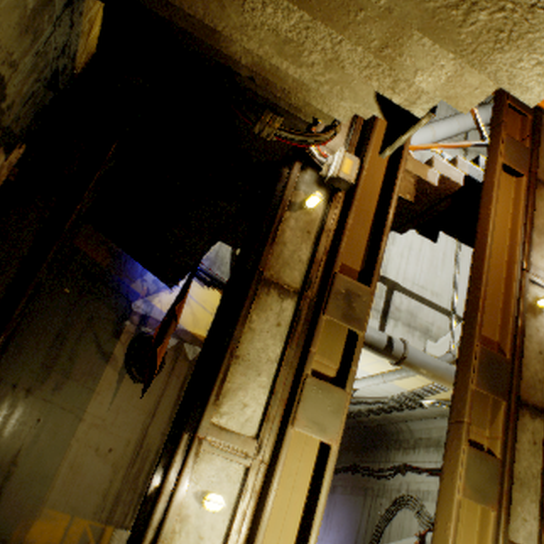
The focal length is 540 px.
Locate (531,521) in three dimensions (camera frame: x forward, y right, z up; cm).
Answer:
(525, 251, -239)

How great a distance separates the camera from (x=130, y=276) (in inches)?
350

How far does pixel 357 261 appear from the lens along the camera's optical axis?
18.0 ft

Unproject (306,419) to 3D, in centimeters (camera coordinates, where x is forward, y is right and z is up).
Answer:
(455, 30, -122)

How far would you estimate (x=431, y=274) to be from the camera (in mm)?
13340

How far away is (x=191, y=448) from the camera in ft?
13.6

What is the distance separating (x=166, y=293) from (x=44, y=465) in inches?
127

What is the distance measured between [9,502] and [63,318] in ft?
8.02

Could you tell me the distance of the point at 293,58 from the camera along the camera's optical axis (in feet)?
8.92

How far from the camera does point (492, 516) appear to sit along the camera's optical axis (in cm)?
500

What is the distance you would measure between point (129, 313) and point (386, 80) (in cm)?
724

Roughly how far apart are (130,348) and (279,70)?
6.38m

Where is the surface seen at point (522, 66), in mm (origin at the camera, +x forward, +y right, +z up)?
(1566, 751, 615)

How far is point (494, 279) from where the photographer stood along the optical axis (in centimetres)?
619

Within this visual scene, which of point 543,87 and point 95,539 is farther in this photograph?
point 95,539

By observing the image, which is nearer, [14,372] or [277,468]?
[277,468]

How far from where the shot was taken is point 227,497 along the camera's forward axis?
421 cm

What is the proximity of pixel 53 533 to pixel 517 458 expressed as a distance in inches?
246

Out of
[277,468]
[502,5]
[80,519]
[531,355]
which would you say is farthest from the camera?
[80,519]

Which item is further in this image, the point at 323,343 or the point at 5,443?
the point at 5,443

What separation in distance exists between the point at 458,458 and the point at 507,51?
14.4 ft

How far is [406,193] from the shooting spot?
693 centimetres

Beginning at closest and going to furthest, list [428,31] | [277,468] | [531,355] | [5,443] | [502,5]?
[502,5]
[428,31]
[277,468]
[531,355]
[5,443]
